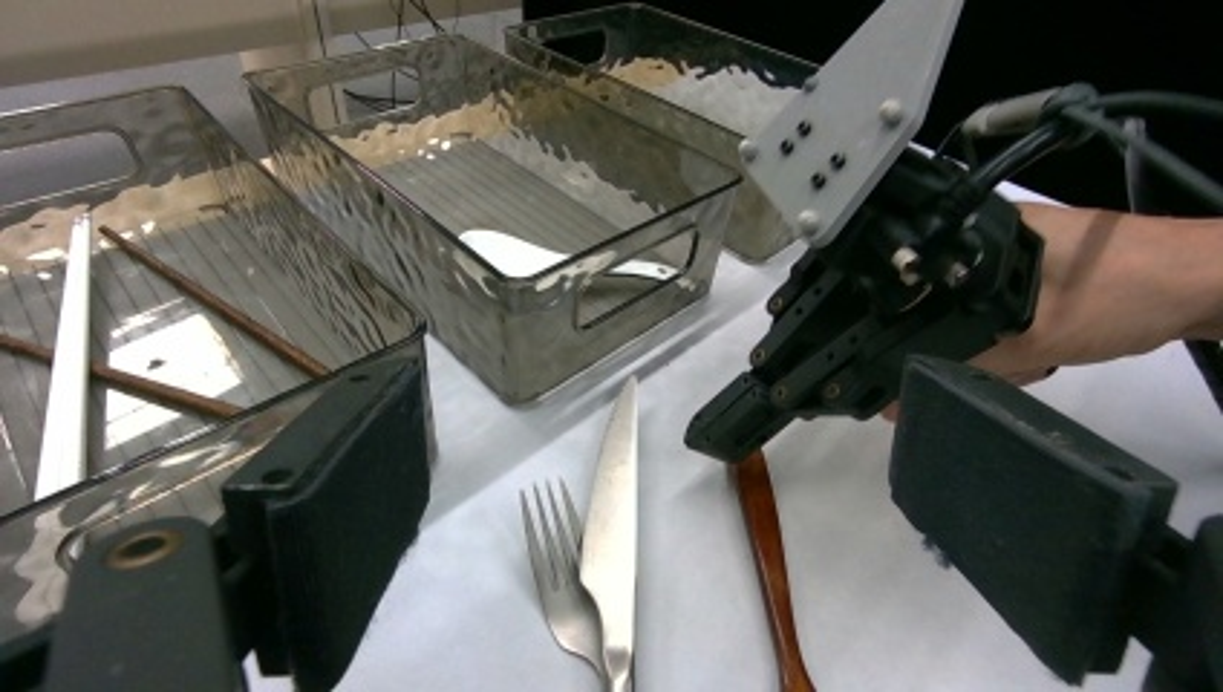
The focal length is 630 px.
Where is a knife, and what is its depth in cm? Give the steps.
Location: (610, 537)
Edge pixels: (584, 534), (636, 534)
Size in the image = 636 - 584 = 52 px
True size: about 2.0 cm
Distance from the camera = focal length * true size / size in the image = 630 * 2.0 / 52 = 24.2 cm
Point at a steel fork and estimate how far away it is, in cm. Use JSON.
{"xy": [572, 612], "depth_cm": 22.6}
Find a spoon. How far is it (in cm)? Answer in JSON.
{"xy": [511, 252], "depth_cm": 35.4}
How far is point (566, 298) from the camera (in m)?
0.268
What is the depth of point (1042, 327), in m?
0.205
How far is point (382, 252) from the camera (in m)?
0.323
